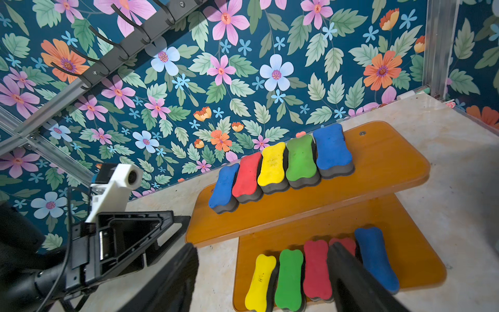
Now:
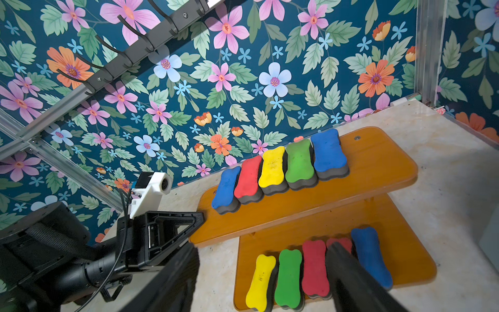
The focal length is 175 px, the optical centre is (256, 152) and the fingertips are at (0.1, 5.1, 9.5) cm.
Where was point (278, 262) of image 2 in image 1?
[278, 262]
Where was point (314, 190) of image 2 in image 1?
[317, 189]
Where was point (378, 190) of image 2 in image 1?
[386, 189]
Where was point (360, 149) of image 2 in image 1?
[366, 145]
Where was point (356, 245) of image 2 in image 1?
[360, 245]
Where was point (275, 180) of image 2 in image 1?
[275, 179]
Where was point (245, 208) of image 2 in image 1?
[243, 207]
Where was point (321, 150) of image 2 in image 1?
[324, 146]
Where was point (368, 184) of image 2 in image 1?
[377, 183]
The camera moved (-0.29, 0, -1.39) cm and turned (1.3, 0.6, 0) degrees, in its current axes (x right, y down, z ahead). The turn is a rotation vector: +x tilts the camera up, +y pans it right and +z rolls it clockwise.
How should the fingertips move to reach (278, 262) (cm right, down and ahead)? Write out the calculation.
Match in image 1: (278, 262)
Lens distortion: small
Corrected for the turn = (278, 262) rotated by (-1.3, -0.6, 0) degrees = (276, 267)
Shift in y = 267 - 262 = 5 px, too small to triangulate
Depth: about 28.7 cm
Right of the camera: about 3.5 cm
Down from the camera: about 16.9 cm
Offset = (right, down, depth) - fingertips = (3.5, 16.9, 28.7) - (0.1, 5.1, 9.5) = (3.4, 11.8, 19.2) cm
Between the fingers? no
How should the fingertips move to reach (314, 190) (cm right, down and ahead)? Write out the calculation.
Match in image 1: (317, 189)
Lens distortion: small
Corrected for the turn = (317, 189) rotated by (-1.3, -0.6, 0) degrees = (315, 193)
Shift in y = 193 - 190 = 3 px, too small to triangulate
Depth: about 20.8 cm
Right of the camera: about 6.9 cm
Down from the camera: about 4.3 cm
Offset = (right, down, depth) - fingertips = (6.9, 4.3, 20.8) - (0.1, 5.1, 9.5) = (6.8, -0.8, 11.3) cm
Between the fingers? no
